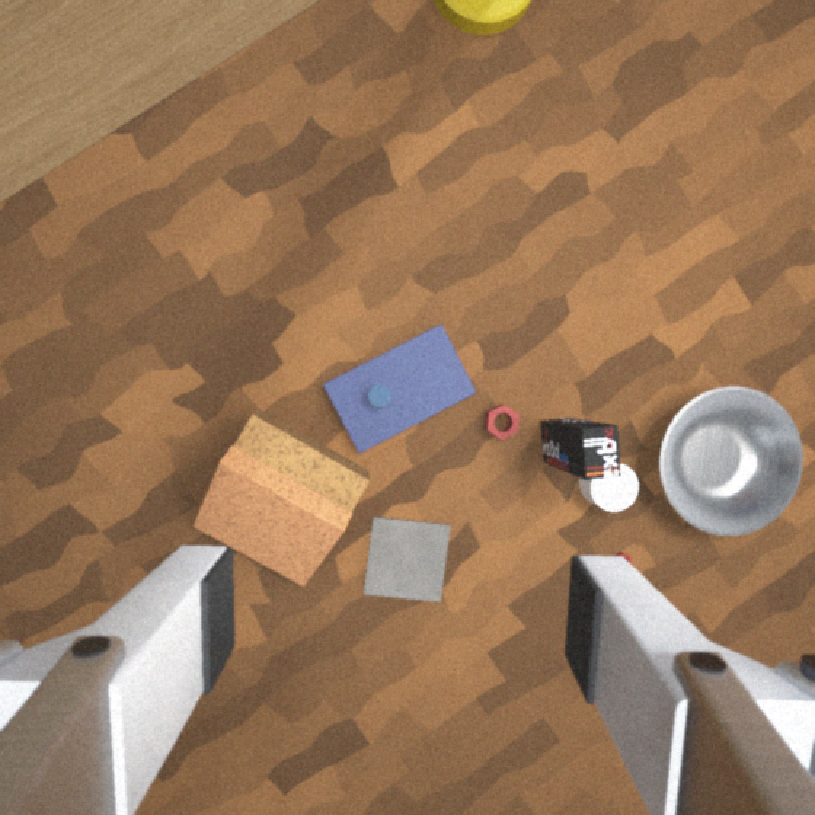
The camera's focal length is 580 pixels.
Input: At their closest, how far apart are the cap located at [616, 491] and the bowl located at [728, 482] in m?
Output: 0.018 m
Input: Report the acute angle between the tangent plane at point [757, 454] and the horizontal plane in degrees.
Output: 36 deg
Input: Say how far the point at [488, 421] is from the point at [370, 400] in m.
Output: 0.101 m
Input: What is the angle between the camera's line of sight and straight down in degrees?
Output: 5 deg
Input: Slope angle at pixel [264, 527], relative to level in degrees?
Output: 39 deg
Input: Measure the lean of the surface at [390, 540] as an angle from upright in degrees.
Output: 90 deg
